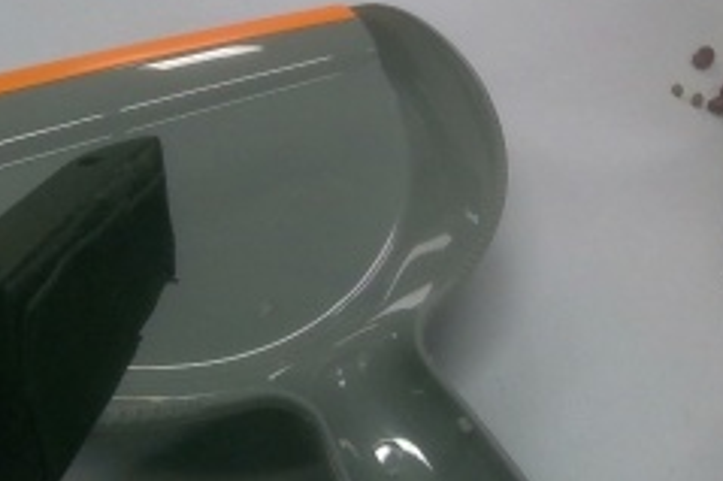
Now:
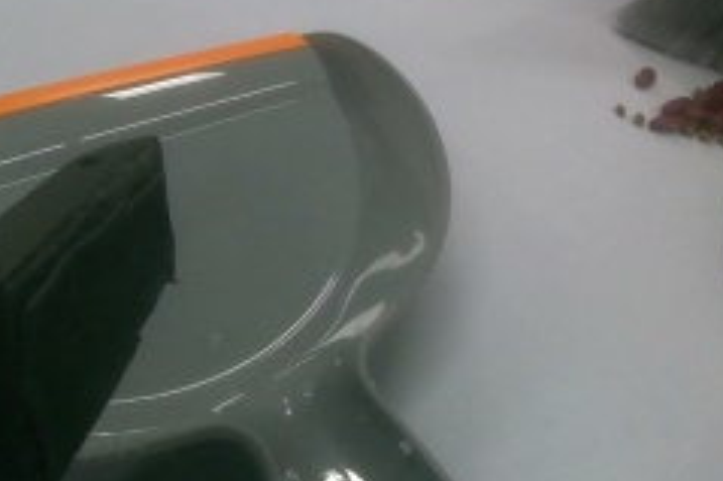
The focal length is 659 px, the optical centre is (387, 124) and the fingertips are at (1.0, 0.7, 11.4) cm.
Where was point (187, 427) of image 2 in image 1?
[240, 395]
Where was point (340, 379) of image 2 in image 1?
[396, 352]
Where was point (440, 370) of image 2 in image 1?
[495, 348]
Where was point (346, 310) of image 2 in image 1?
[397, 285]
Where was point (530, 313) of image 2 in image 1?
[587, 294]
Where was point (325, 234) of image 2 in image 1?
[372, 210]
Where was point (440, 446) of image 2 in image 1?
[496, 423]
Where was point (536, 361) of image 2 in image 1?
[594, 343]
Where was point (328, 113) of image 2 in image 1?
[376, 87]
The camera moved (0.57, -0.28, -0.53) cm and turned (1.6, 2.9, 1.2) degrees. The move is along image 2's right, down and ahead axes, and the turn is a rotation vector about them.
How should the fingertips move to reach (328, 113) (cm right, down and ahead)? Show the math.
Match in image 1: (376, 87)
Lens distortion: small
Corrected for the turn = (376, 87) rotated by (-1.6, -2.9, -1.2) degrees = (342, 106)
Parallax in x = 342 - 328 = 14 px
Pixels from centre = 342 - 387 = -45 px
Depth = (focal length * move right - pixels from centre * move ahead) / parallax = (659 * 0.57 - (-45) * (-0.53)) / 14 = (375.63 - 23.85) / 14 = 351.78 / 14 = 25.1 cm
Right of the camera = (x - centre x) * depth / focal length = (328 - 387) * 25.1 / 659 = -2.2 cm
Down from the camera = (y - centre y) * depth / focal length = (113 - 124) * 25.1 / 659 = -0.4 cm
Offset = (right, down, depth) - fingertips = (-2.2, -0.4, 25.1) - (1.0, 0.7, 11.4) = (-3.2, -1.1, 13.7) cm
Is that point where the fingertips would close? no
